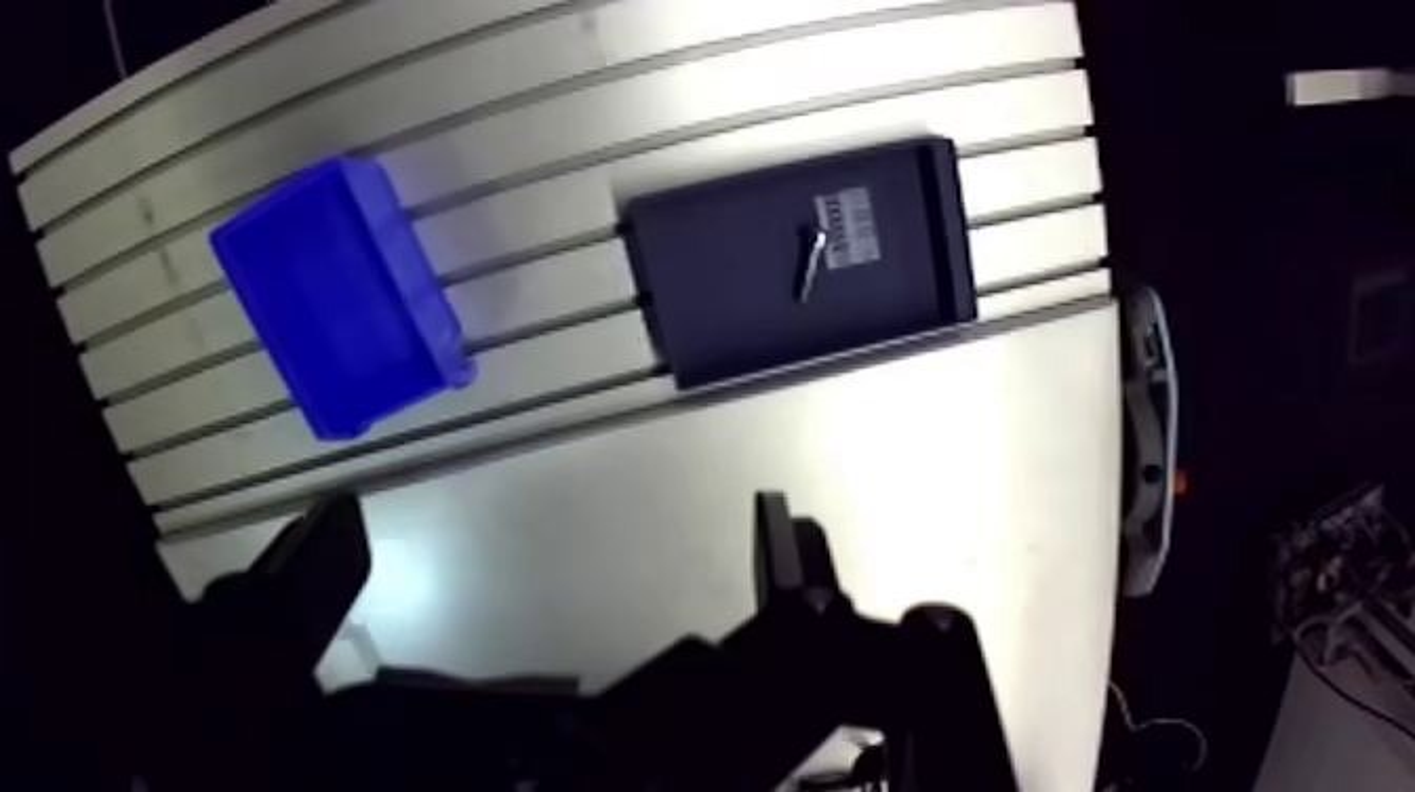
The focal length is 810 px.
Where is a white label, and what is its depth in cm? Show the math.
Pixel: (843, 207)
Edges: (840, 189), (855, 264)
Span in pixels = sqrt((855 - 840)^2 + (264 - 189)^2) = 76 px
True span ≈ 5.0 cm
Distance = focal length * true span / span in pixels = 810 * 5.0 / 76 = 53.3 cm
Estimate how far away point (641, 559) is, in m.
0.595
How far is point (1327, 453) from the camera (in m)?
1.763
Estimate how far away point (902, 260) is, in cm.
52.4
